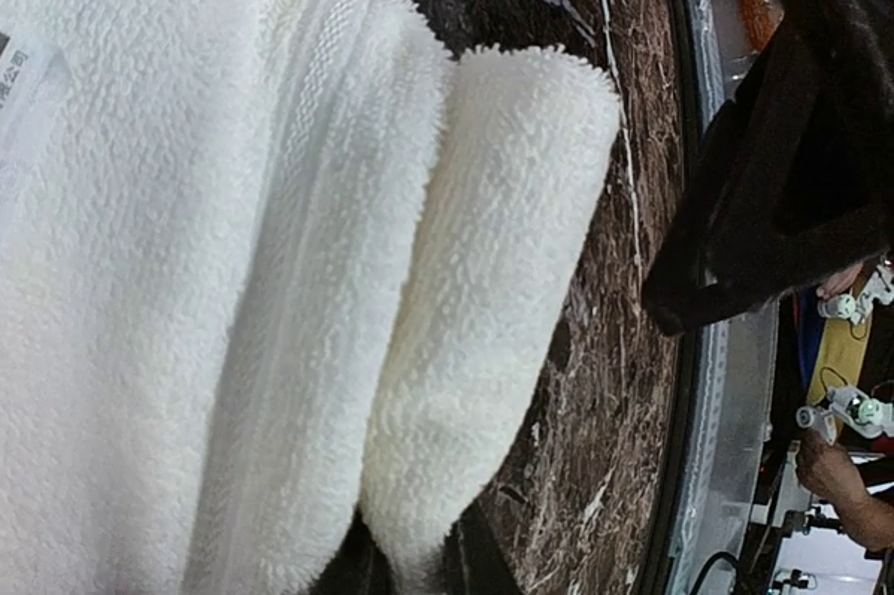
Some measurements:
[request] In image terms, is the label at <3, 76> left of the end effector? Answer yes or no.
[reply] yes
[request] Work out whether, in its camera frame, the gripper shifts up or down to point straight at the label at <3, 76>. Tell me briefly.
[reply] Up, as the camera sees it.
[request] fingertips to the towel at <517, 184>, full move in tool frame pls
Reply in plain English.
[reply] 1.5 centimetres right, 6.3 centimetres up and 1.3 centimetres forward to reach the towel at <517, 184>.
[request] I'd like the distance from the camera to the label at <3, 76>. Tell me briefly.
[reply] Roughly 5.2 centimetres.
